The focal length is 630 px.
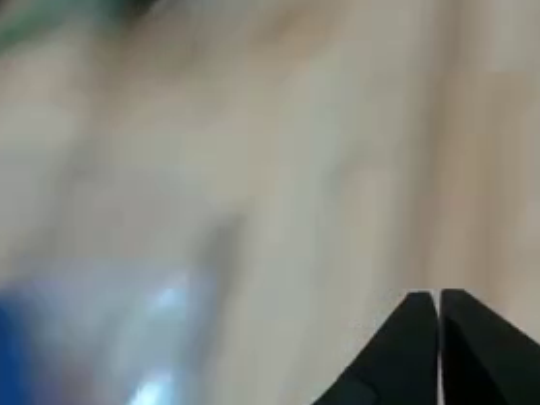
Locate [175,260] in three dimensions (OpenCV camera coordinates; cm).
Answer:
(-5.8, 3.7, 41.5)

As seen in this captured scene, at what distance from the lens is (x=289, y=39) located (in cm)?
48.1

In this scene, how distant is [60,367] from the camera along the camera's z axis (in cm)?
39.4

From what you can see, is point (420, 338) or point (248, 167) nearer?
point (420, 338)

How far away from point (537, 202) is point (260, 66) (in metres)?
0.23

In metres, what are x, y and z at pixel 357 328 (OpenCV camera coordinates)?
(0.056, 0.080, 0.395)

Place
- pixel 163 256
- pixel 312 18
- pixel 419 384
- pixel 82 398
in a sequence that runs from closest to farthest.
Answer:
1. pixel 419 384
2. pixel 82 398
3. pixel 163 256
4. pixel 312 18

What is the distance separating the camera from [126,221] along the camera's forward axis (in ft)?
1.40

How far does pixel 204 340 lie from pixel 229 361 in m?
0.02

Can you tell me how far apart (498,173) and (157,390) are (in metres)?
0.27

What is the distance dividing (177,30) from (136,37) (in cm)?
2.9

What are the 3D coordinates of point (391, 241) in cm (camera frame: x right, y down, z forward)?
(8.3, 2.6, 41.6)

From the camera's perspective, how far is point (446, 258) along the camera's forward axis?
1.346 ft

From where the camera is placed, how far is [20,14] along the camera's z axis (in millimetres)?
483

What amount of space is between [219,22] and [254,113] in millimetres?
82

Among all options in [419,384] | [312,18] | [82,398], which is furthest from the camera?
[312,18]

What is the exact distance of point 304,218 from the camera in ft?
1.39

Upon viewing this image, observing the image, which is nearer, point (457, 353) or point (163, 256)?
point (457, 353)

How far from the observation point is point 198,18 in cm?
48.8

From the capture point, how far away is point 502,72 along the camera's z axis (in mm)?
468

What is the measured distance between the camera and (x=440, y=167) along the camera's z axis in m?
0.44

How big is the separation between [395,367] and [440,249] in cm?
35.5

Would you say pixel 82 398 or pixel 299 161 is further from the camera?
pixel 299 161
